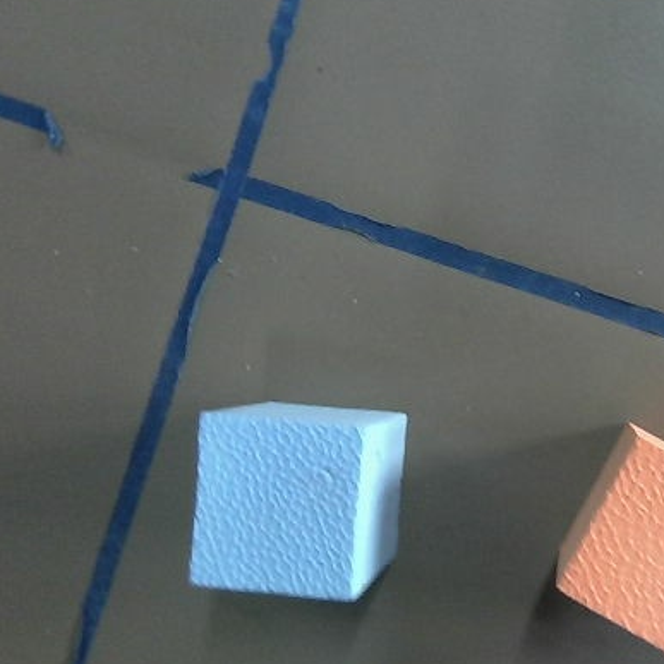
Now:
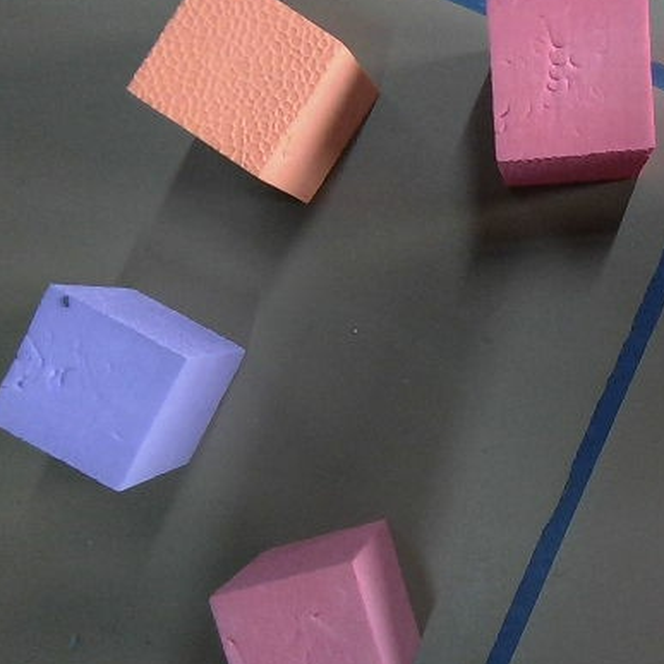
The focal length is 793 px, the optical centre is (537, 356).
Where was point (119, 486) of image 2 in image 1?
out of view
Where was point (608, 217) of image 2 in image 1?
out of view
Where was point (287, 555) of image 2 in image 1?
out of view
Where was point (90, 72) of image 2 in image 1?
[436, 496]
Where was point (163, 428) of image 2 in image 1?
out of view
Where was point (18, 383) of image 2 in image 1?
out of view
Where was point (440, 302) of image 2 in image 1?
out of view
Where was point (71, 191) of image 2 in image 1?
[422, 626]
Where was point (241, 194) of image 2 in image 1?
hidden
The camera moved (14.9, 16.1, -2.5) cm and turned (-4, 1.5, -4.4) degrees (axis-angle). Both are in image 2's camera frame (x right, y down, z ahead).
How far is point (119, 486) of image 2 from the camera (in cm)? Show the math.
Match in image 1: out of view, so can't triangulate
Depth by eye ≈ 30.9 cm
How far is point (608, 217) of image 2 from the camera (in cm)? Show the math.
Match in image 1: out of view, so can't triangulate
Depth by eye ≈ 35.6 cm
